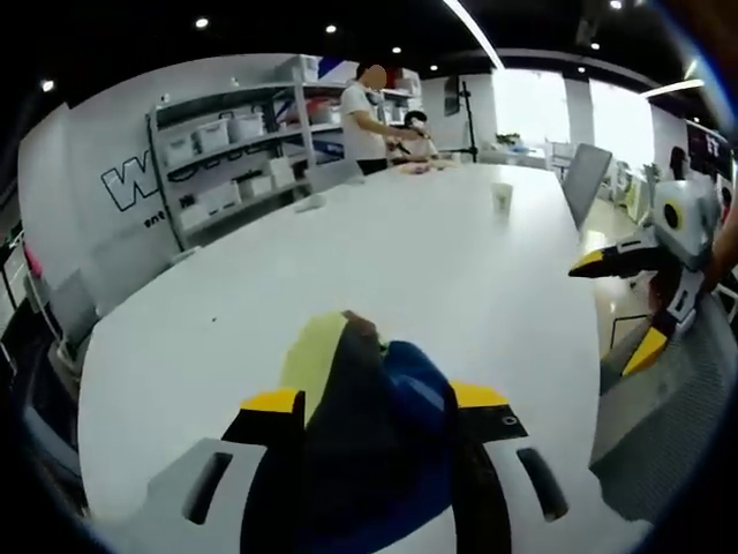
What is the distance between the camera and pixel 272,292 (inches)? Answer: Roughly 17.9 in.
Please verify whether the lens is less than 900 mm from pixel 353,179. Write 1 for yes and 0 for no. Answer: 0
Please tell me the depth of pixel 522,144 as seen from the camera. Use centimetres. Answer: Roughly 301.7 cm.
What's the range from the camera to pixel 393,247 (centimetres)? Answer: Roughly 54.1 cm.
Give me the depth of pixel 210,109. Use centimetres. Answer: Roughly 166.8 cm.
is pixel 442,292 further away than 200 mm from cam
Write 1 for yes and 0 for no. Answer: 1
